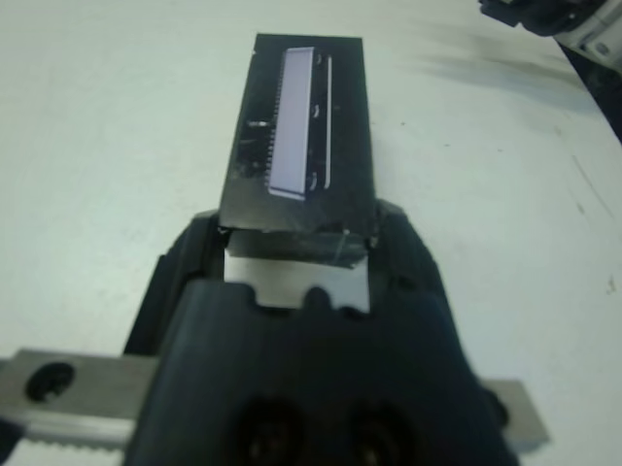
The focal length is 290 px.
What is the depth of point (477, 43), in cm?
25.7
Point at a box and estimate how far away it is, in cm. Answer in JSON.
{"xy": [298, 199], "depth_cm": 9.7}
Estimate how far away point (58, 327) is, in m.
0.115
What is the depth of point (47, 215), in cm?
14.1
